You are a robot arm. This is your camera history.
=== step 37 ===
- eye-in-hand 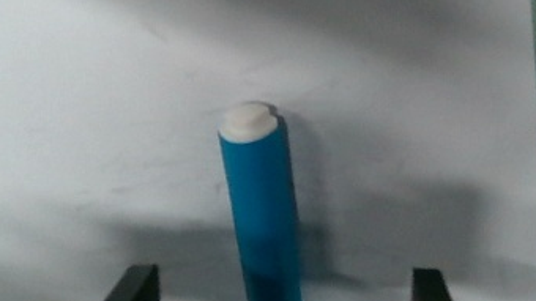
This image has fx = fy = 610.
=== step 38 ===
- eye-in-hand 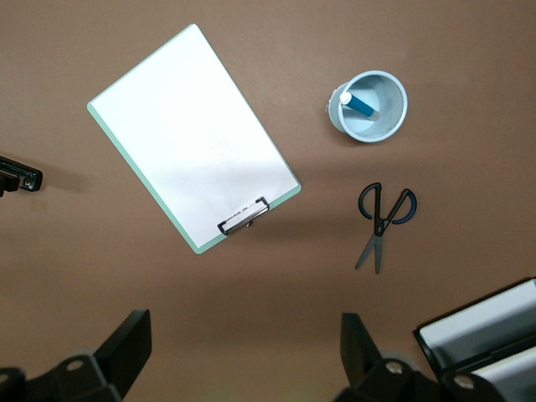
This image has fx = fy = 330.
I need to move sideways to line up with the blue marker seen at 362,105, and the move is 0.140 meters right.
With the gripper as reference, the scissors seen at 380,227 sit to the right.
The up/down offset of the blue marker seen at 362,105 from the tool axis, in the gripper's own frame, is 0.160 meters up.
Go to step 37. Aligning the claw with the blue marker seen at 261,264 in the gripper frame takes 0.008 meters left and 0.008 meters up.
